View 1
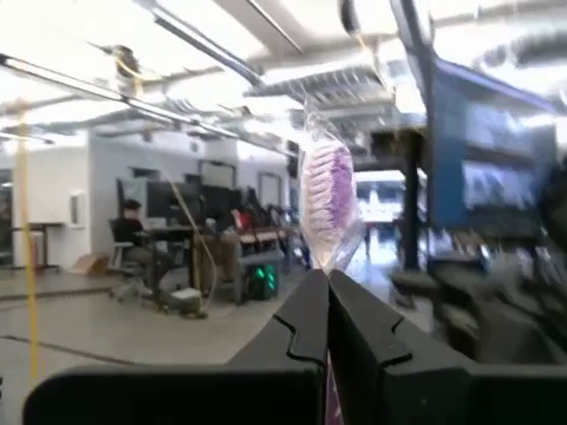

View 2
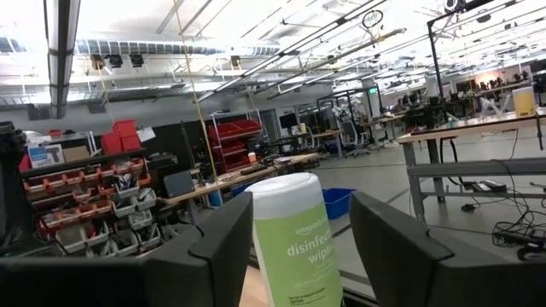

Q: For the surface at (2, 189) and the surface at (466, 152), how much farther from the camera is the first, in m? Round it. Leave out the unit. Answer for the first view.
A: 4.6
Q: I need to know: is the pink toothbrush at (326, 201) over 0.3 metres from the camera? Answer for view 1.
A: no
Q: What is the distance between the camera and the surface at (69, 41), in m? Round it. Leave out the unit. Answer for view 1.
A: 3.9
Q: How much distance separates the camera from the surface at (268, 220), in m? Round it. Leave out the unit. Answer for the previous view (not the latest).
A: 5.5
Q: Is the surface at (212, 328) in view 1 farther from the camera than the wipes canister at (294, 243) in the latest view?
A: yes
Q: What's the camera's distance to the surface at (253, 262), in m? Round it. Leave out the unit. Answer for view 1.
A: 4.7
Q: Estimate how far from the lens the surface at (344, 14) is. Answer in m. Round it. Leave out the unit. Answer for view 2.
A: 4.3
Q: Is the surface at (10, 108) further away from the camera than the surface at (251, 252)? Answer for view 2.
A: yes
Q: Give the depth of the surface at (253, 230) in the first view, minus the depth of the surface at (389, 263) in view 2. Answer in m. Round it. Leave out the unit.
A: 5.0
